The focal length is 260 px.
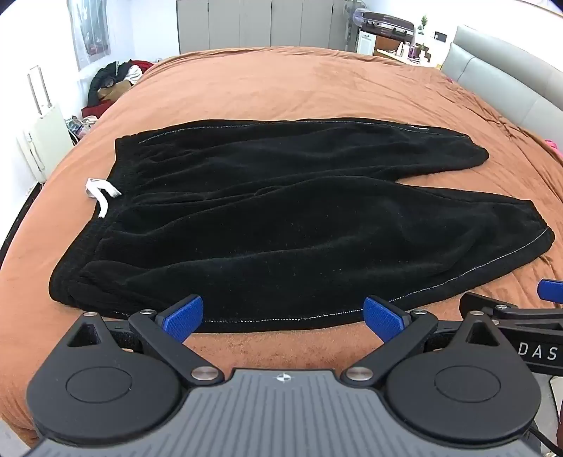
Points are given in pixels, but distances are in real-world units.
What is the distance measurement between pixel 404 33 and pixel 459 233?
3.165 m

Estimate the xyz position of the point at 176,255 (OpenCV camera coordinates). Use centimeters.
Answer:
(-13.5, 1.3, 29.8)

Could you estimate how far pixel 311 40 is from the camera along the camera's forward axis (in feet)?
11.283

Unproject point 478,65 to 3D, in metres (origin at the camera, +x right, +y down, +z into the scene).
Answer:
(1.368, -1.308, 1.230)

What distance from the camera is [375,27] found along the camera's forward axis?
2147 millimetres

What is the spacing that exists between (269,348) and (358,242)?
16.3 cm

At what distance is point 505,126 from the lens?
0.821 m

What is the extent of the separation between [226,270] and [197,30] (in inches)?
176.14

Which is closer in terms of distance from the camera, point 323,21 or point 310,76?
point 310,76

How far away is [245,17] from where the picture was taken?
2955 millimetres

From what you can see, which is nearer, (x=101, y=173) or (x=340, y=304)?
(x=340, y=304)

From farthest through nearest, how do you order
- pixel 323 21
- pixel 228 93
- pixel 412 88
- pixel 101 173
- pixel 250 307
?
pixel 323 21, pixel 412 88, pixel 228 93, pixel 101 173, pixel 250 307

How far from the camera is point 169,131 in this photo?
0.473 m

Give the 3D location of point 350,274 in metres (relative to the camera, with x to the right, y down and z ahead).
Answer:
(0.069, 0.033, 0.295)

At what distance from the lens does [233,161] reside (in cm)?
42.2

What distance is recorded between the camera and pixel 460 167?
0.487 m

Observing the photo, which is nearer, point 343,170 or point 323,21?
point 343,170

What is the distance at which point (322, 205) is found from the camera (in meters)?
0.352

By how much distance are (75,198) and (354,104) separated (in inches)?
27.59

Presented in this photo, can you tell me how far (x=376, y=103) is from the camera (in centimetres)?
68.3

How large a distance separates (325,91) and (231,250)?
0.634m

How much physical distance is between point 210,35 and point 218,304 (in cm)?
448.2

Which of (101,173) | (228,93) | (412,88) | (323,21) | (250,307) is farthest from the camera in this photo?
(323,21)
